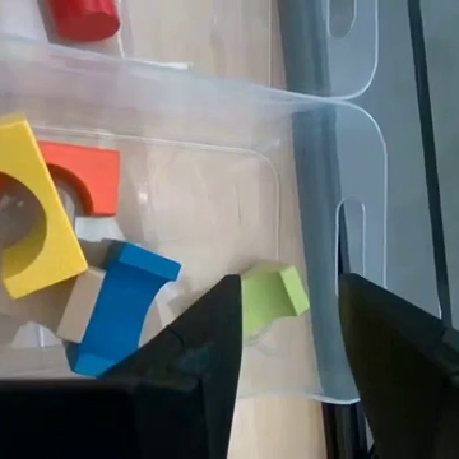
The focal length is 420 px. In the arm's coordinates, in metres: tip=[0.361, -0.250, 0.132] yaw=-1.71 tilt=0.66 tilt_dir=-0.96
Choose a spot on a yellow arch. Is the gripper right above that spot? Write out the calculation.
Yellow arch: at (54, 221)
Spot straight below the gripper: (166, 283)
Offset right in the image ≈ -0.051 m
Offset up in the image ≈ 0.025 m
Image right, in the arm's axes = (cos(yaw), sin(yaw)) = (cos(-1.71), sin(-1.71)) = (-0.139, -0.990)
Image up, in the arm's axes = (-sin(yaw), cos(yaw)) = (0.990, -0.139)
Move = offset right · image right + offset up · image up = -0.051 · (-0.139, -0.990) + 0.025 · (0.990, -0.139) = (0.032, 0.047) m
New position = tip + move = (0.361, -0.250) + (0.032, 0.047) = (0.393, -0.203) m
Distance to move = √(0.032² + 0.047²) = 0.057 m
Lined up (within 0.02 m)? 0.057 ≥ 0.02, so no
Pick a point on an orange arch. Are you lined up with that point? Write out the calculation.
Orange arch: at (83, 172)
Spot straight below the gripper: (166, 283)
Offset right in the image ≈ -0.039 m
Offset up in the image ≈ 0.048 m
Image right, in the arm's axes = (cos(yaw), sin(yaw)) = (cos(-1.71), sin(-1.71)) = (-0.139, -0.990)
Image up, in the arm's axes = (-sin(yaw), cos(yaw)) = (0.990, -0.139)
Move = offset right · image right + offset up · image up = -0.039 · (-0.139, -0.990) + 0.048 · (0.990, -0.139) = (0.053, 0.032) m
New position = tip + move = (0.361, -0.250) + (0.053, 0.032) = (0.414, -0.218) m
Distance to move = √(0.053² + 0.032²) = 0.062 m
Lined up (within 0.02 m)? 0.062 ≥ 0.02, so no
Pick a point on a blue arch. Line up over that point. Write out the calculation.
Blue arch: at (115, 306)
Spot straight below the gripper: (166, 283)
Offset right in the image ≈ -0.022 m
Offset up in the image ≈ -0.010 m
Image right, in the arm's axes = (cos(yaw), sin(yaw)) = (cos(-1.71), sin(-1.71)) = (-0.139, -0.990)
Image up, in the arm's axes = (-sin(yaw), cos(yaw)) = (0.990, -0.139)
Move = offset right · image right + offset up · image up = -0.022 · (-0.139, -0.990) + (-0.010) · (0.990, -0.139) = (-0.007, 0.023) m
New position = tip + move = (0.361, -0.250) + (-0.007, 0.023) = (0.354, -0.227) m
Distance to move = √((-0.007)² + 0.023²) = 0.024 m
Lined up before moving (within 0.02 m)? 0.024 ≥ 0.02, so no
